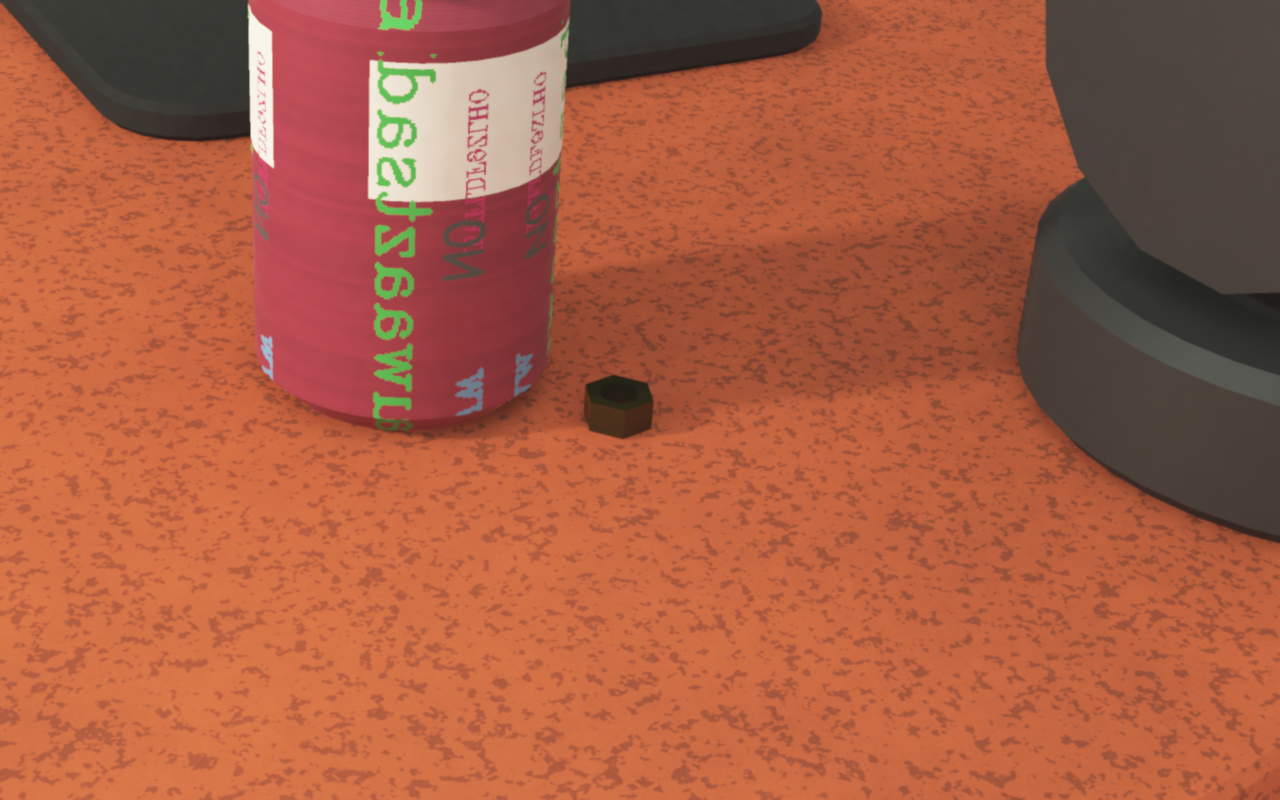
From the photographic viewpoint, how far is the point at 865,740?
353 millimetres

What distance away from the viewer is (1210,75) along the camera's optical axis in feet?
1.305

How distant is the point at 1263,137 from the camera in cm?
39.1

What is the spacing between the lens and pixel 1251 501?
1.342ft

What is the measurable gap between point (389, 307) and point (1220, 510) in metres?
0.164

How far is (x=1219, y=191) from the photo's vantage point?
1.320ft

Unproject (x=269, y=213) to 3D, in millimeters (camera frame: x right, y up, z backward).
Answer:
(-71, 36, -412)

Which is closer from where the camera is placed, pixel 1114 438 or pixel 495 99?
pixel 495 99

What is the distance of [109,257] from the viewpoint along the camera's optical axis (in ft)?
1.588

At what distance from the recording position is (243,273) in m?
0.482

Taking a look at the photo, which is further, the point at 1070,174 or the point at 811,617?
the point at 1070,174

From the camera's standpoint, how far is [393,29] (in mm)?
380

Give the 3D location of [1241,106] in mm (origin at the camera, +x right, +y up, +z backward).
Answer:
(110, 54, -393)

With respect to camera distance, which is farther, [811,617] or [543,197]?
[543,197]

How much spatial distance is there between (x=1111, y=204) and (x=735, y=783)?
0.153 meters

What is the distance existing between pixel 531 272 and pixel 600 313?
5.9cm

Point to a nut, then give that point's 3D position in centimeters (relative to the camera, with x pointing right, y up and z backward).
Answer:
[618, 406], at (-0.4, -0.1, -42.9)

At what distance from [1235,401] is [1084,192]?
0.081 meters
